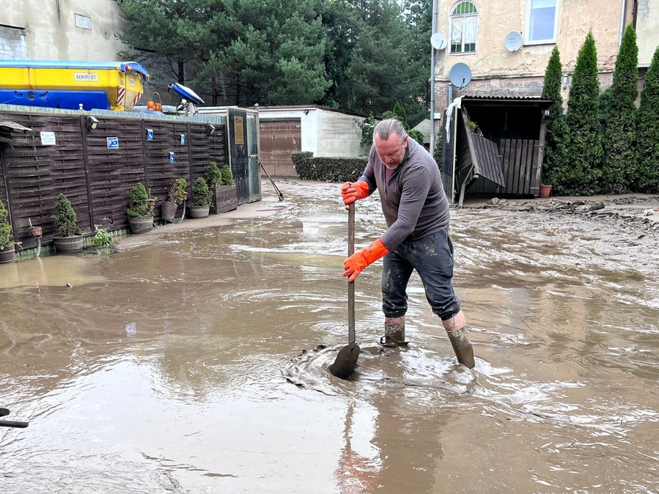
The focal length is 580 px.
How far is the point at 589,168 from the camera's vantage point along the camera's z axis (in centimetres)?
1563

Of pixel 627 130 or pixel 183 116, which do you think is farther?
pixel 627 130

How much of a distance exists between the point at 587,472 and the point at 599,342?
2000 mm

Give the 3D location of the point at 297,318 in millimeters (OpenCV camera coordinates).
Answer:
(-273, 619, 5046)

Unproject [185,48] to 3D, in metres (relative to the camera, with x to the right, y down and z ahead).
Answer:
(-5.89, -8.15, 23.91)

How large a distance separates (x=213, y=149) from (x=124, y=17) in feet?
44.2

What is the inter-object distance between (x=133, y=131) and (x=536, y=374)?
323 inches

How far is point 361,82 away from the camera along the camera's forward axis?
28890 mm

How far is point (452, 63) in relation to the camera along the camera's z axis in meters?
18.5

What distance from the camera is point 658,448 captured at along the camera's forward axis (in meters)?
2.85

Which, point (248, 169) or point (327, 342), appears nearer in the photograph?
point (327, 342)

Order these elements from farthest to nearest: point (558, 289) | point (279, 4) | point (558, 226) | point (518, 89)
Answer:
point (279, 4), point (518, 89), point (558, 226), point (558, 289)

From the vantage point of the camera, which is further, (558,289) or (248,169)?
(248,169)

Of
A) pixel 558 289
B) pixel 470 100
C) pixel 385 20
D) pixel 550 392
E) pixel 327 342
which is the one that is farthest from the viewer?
pixel 385 20

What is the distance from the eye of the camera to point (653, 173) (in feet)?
51.1

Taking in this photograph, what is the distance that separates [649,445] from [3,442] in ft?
10.7

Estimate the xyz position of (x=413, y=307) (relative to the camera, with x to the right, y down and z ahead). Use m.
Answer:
(0.79, 0.56, 5.42)

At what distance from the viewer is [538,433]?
303 cm

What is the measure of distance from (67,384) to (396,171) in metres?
2.52

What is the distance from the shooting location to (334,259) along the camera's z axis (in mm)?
7570

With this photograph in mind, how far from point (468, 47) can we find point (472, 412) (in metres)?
17.0

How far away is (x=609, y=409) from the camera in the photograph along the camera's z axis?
330cm

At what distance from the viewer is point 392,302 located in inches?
164
